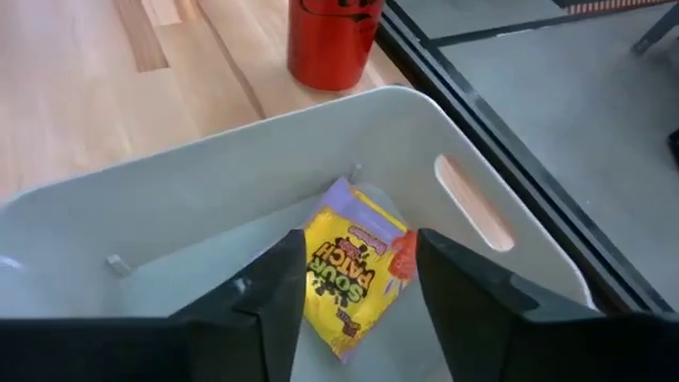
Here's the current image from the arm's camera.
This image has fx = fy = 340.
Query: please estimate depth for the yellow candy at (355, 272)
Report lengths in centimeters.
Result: Seen from the camera, the yellow candy at (355, 272) lies at a depth of 19.6 centimetres.
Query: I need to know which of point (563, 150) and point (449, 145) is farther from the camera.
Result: As for point (563, 150) and point (449, 145), the farther away is point (563, 150).
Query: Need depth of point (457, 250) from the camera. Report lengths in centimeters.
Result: The depth of point (457, 250) is 8.9 centimetres.
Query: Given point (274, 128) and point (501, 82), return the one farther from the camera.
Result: Of point (274, 128) and point (501, 82), the more distant from the viewpoint is point (501, 82).
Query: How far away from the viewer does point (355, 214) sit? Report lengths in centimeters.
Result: Point (355, 214) has a depth from the camera of 21.4 centimetres.
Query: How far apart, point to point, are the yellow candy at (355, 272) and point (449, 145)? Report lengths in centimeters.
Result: Between the yellow candy at (355, 272) and point (449, 145), the distance is 8.6 centimetres.
